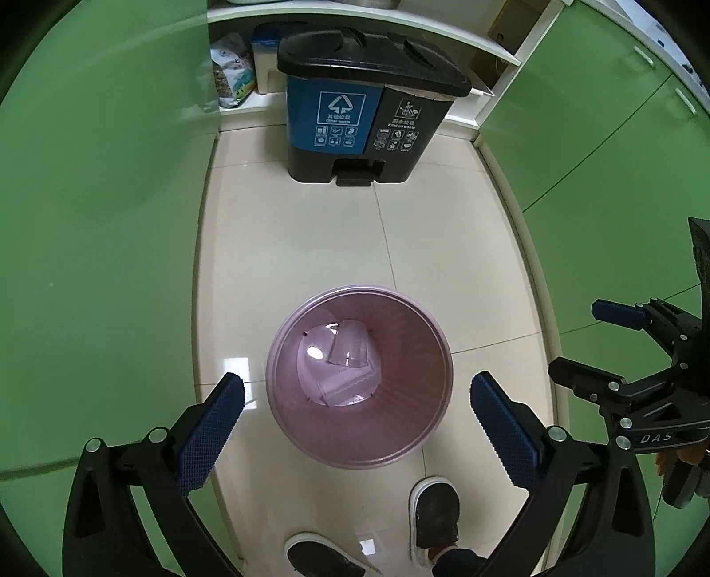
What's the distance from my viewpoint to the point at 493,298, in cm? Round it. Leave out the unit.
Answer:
70
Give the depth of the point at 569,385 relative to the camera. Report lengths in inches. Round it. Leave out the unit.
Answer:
5
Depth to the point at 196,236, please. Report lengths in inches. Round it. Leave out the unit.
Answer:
21
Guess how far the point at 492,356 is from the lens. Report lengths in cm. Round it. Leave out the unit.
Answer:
65
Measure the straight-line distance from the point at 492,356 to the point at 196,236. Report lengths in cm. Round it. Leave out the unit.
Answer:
79
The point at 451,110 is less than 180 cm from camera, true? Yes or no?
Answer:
yes
